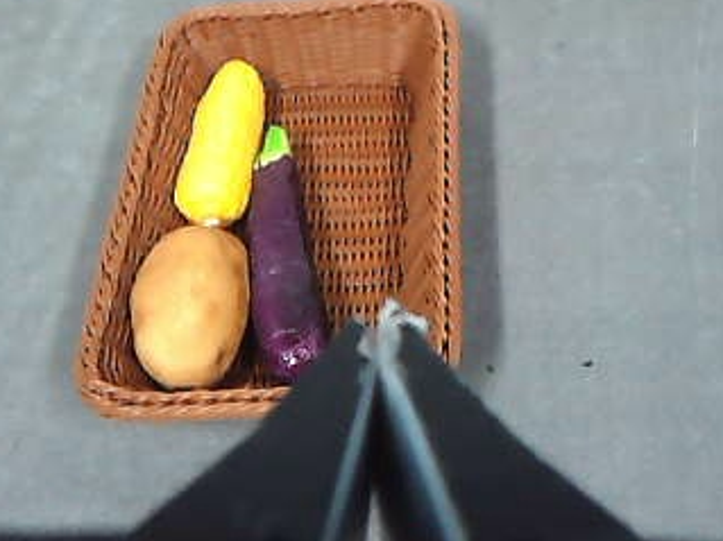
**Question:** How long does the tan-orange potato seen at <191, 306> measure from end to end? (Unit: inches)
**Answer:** about 3.3 in

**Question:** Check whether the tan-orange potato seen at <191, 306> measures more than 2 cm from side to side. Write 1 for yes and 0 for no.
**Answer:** 1

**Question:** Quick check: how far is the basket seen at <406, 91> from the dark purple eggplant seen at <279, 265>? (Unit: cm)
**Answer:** about 17.4 cm

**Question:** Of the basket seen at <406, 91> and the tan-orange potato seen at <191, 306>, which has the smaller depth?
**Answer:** the tan-orange potato

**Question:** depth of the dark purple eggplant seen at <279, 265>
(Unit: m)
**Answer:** about 0.548 m

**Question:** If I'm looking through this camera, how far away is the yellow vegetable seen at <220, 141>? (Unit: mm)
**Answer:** about 603 mm

